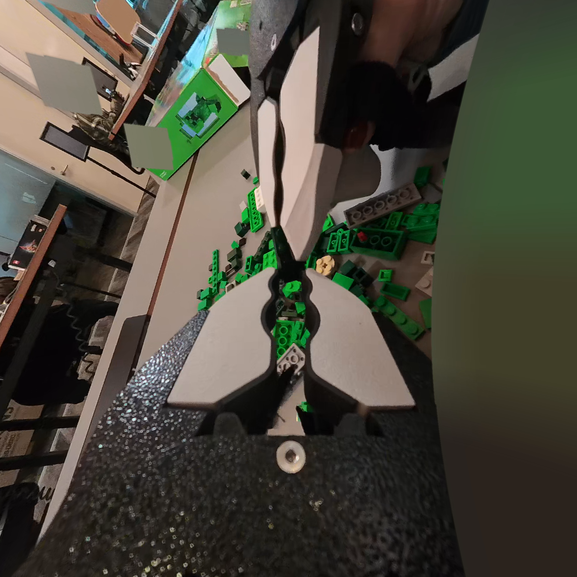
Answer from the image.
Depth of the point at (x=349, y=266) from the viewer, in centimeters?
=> 16.7
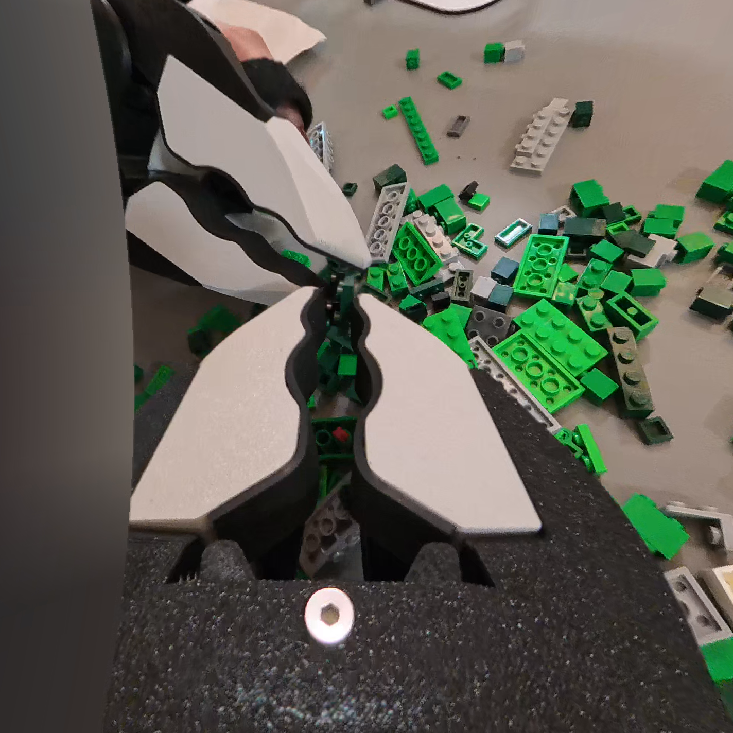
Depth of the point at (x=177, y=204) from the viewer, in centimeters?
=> 14.1
